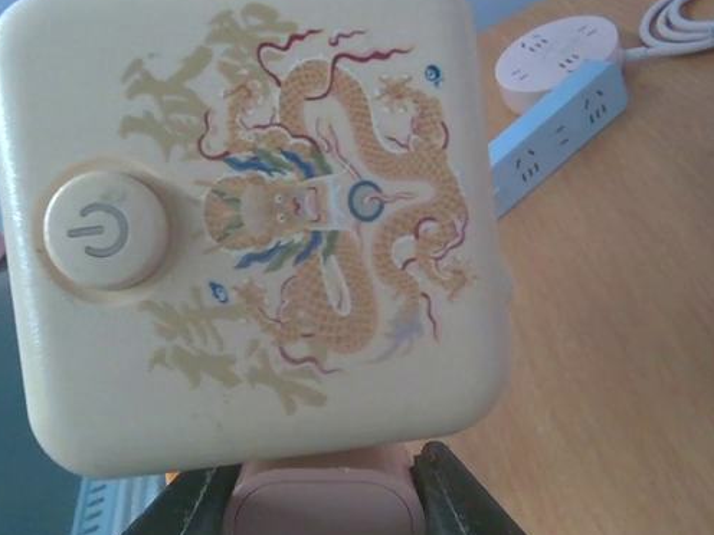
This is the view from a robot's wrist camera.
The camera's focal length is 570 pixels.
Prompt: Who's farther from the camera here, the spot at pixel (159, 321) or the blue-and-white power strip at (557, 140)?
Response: The blue-and-white power strip at (557, 140) is deeper.

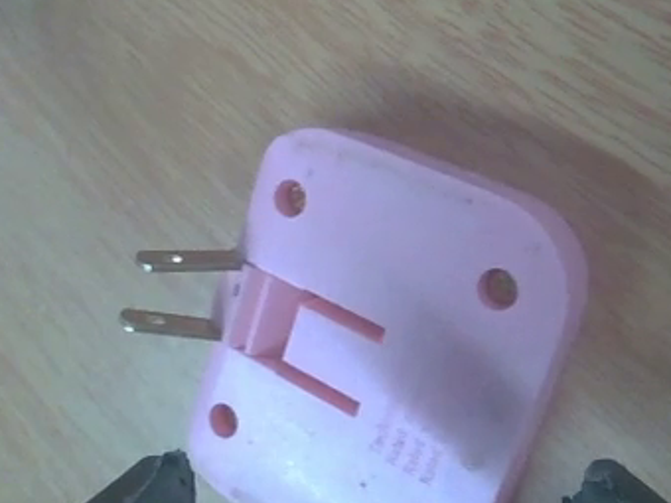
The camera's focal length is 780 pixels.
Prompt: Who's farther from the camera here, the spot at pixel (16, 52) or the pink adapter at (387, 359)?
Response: The spot at pixel (16, 52) is deeper.

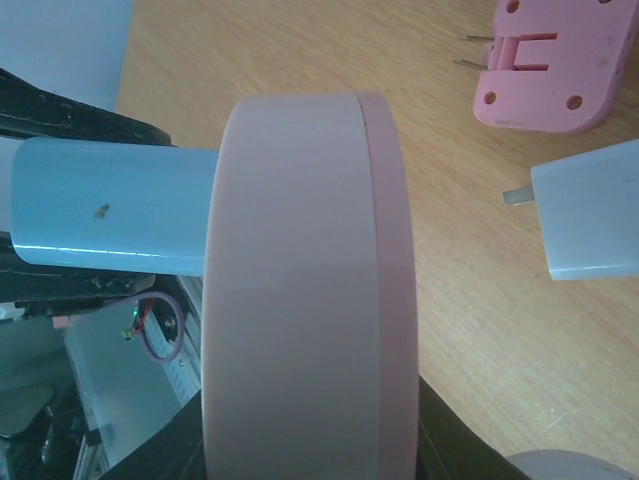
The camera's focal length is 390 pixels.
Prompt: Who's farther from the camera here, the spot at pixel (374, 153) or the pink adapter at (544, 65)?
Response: The pink adapter at (544, 65) is deeper.

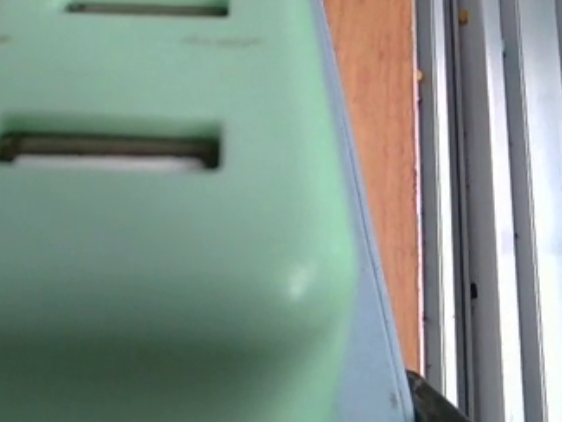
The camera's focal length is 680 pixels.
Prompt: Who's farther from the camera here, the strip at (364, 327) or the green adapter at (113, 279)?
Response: The strip is deeper.

